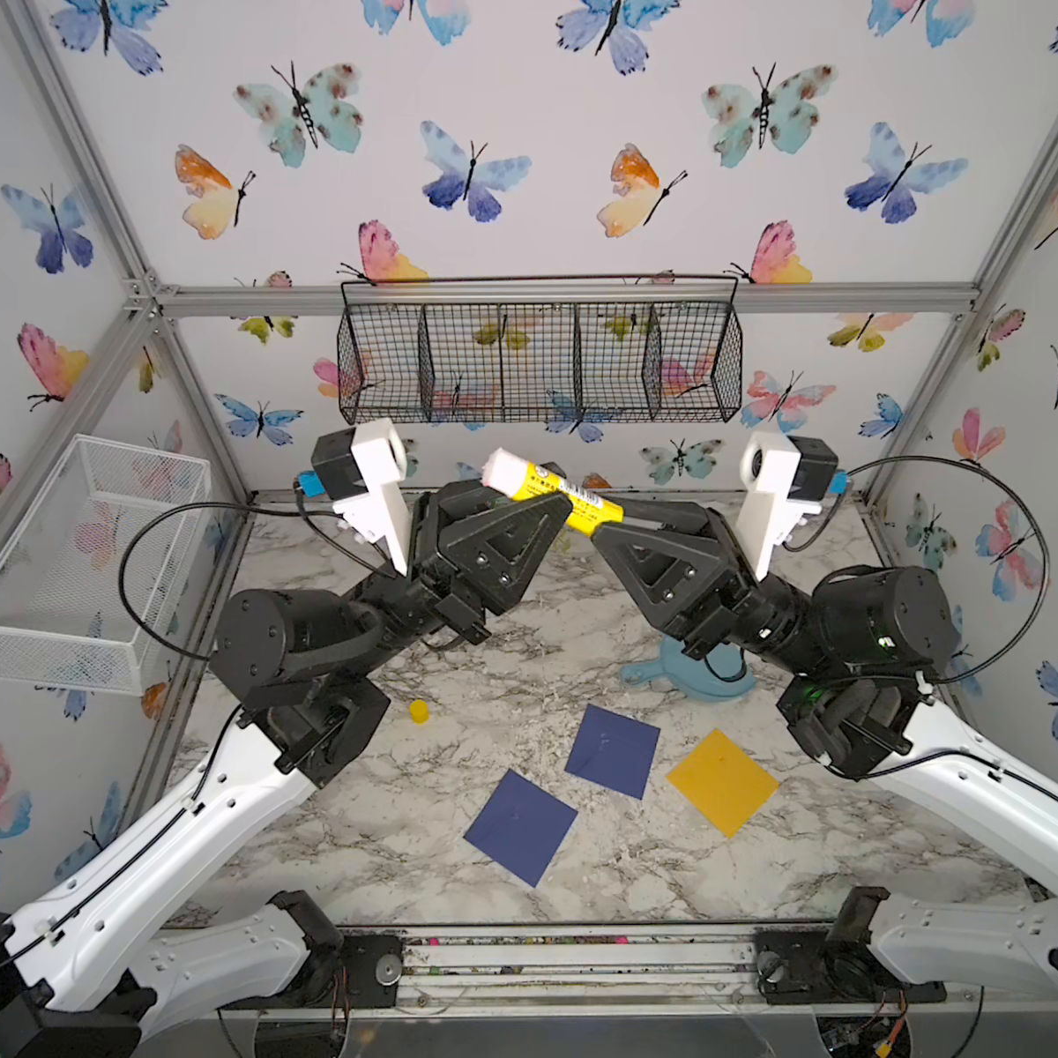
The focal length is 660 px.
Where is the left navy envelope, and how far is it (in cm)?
(521, 824), 86.8 cm
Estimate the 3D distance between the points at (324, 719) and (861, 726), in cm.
37.0
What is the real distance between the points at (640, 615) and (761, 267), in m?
0.54
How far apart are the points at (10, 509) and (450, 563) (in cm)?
55.7
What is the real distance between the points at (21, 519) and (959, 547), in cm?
124.2
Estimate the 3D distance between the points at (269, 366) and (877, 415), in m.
1.01
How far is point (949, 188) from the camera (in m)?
0.86
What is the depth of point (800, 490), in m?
0.40
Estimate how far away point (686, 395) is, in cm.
112.6
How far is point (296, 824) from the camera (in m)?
0.87
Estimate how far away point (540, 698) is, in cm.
97.9
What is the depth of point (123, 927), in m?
0.40
